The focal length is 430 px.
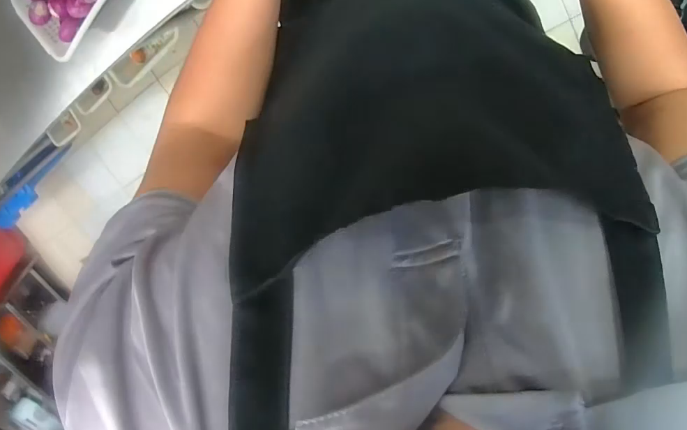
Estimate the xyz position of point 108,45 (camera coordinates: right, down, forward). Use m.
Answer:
(-0.416, -0.268, 0.622)

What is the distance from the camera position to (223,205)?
0.760 feet

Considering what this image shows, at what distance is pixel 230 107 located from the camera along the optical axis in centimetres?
37.3

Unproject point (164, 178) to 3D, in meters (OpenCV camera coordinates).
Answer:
(-0.159, -0.027, 0.358)

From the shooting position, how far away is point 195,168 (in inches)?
14.24

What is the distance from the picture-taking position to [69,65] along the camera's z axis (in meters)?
0.641

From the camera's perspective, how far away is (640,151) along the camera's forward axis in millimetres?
206

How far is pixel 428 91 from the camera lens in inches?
9.69

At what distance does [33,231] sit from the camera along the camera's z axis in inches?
76.59

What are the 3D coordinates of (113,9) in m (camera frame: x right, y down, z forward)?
(-0.393, -0.317, 0.580)

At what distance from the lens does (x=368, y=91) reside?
0.257 m

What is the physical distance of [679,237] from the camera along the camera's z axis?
0.162m
